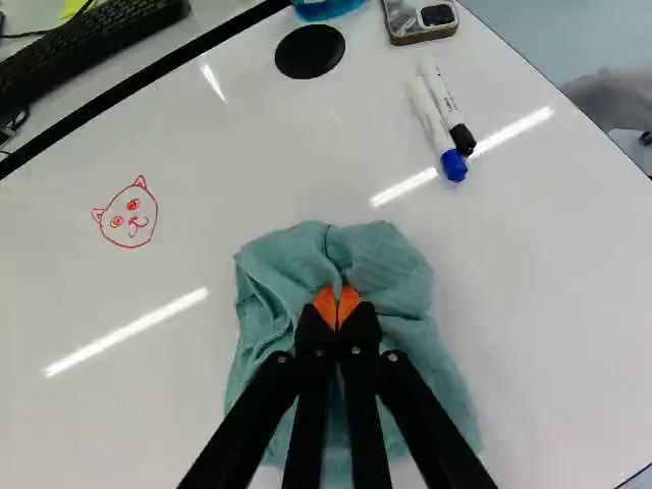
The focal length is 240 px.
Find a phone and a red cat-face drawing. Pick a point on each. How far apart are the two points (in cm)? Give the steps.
Phone: at (423, 18), depth ≈ 27.7 cm
Red cat-face drawing: at (127, 214), depth ≈ 27.9 cm
Difference in the image plane ≈ 41.3 cm
Depth difference = 27.9 - 27.7 = 0.2 cm
Straight-line distance = sqrt(difference in the image plane^2 + depth difference^2) = sqrt(41.3^2 + 0.2^2) = 41.3 cm
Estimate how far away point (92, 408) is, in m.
0.226
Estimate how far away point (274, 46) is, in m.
0.315
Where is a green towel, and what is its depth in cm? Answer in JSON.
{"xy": [392, 260], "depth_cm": 18.2}
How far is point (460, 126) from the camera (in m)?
0.230
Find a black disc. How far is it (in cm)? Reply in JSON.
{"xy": [311, 52], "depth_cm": 30.0}
